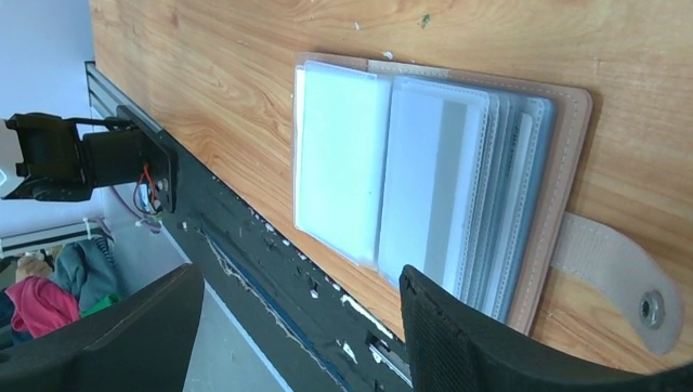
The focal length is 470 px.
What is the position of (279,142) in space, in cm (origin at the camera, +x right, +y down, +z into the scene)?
(-4.5, -3.6, 31.1)

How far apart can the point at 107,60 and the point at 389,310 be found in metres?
0.580

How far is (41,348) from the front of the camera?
7.6cm

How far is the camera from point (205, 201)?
43.9 centimetres

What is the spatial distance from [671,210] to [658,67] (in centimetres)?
4.1

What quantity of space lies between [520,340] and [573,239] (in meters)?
0.091

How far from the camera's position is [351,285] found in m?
0.275

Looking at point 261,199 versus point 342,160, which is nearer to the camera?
point 342,160

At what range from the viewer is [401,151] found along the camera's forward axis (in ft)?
0.675

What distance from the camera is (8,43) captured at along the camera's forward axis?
65.2cm

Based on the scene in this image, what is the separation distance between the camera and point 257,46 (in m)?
0.311

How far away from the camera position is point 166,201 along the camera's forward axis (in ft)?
1.649

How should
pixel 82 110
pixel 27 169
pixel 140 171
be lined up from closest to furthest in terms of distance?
pixel 27 169 < pixel 140 171 < pixel 82 110

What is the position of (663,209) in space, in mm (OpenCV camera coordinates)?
(94, 4, 144)

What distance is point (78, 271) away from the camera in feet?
2.725

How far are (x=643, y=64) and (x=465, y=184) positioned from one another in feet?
0.209

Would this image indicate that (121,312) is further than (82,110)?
No

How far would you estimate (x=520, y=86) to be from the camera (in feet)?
0.556

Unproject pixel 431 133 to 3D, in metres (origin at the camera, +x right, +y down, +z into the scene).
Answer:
(0.033, -0.024, 0.186)

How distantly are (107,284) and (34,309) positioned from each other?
13.3 centimetres

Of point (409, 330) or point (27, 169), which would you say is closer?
point (409, 330)

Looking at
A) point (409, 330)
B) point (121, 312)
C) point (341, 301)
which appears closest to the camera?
point (121, 312)

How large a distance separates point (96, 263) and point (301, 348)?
673 millimetres
